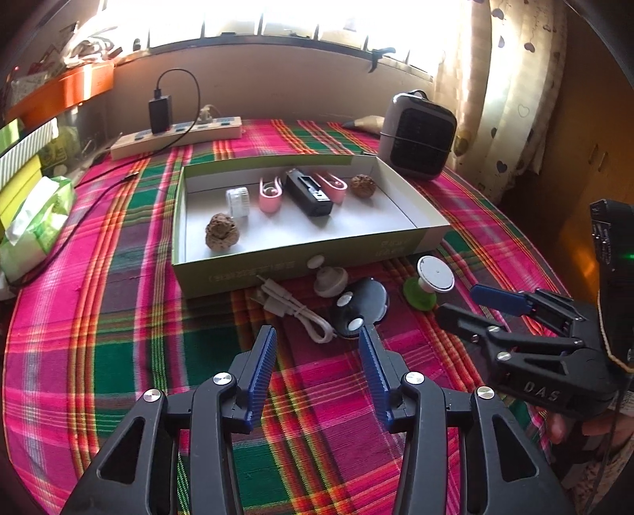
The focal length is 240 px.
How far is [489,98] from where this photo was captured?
1.733ft

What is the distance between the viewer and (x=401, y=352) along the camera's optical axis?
15.5cm

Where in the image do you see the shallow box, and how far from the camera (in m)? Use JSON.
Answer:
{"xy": [301, 254], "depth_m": 0.162}

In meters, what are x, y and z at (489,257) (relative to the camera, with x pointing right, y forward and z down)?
(0.218, 0.254, -0.015)

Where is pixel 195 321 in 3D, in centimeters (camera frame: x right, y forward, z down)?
(-8.0, 14.6, 3.4)

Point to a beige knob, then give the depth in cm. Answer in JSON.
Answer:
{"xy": [330, 277], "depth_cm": 16.5}

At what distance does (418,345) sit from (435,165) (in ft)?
0.992

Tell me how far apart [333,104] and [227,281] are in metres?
0.603

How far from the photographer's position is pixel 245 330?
149mm

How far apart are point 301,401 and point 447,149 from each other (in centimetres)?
38.8

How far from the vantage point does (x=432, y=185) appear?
0.361 m

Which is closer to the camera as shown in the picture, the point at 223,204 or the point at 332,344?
the point at 332,344

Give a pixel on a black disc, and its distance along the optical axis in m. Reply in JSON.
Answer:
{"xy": [359, 307], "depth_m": 0.150}

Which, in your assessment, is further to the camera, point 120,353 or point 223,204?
point 223,204

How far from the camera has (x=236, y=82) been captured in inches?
16.97

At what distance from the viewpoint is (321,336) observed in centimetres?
15.2

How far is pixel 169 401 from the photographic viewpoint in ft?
0.214

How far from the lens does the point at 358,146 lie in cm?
42.8

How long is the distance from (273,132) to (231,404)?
1.525 feet

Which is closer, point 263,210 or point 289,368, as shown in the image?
point 289,368
